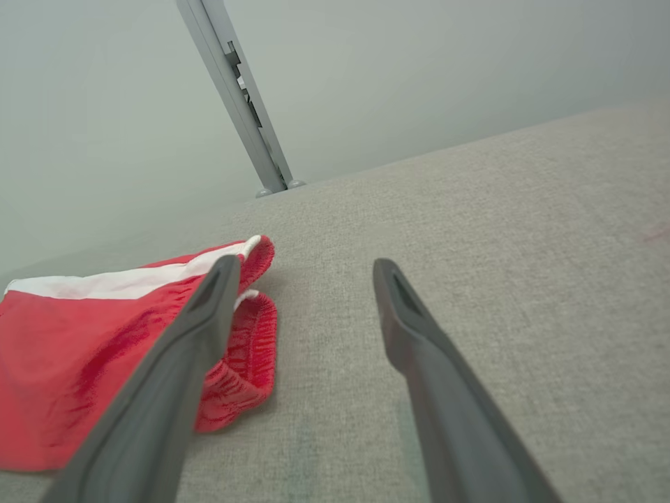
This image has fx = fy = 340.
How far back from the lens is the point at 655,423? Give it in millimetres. 126 mm
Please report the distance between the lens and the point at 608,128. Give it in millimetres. 292 mm
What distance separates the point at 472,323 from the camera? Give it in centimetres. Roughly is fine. 18 cm
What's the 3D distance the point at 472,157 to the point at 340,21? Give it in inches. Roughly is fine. 14 in
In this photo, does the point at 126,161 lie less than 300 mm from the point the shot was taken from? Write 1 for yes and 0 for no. 0
